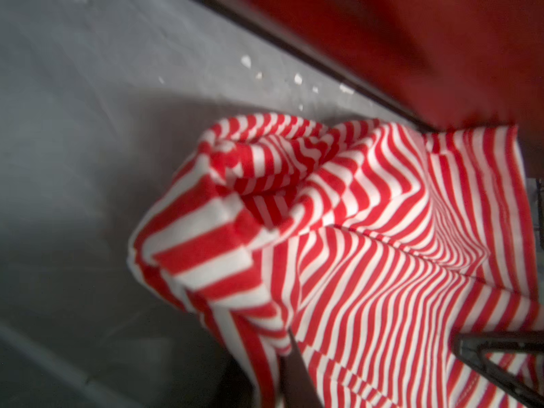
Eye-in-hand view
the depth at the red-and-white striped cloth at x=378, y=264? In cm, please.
12.5

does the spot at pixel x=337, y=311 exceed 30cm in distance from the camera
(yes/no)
no

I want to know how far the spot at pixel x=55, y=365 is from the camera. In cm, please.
6.5

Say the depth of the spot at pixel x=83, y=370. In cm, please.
6.8

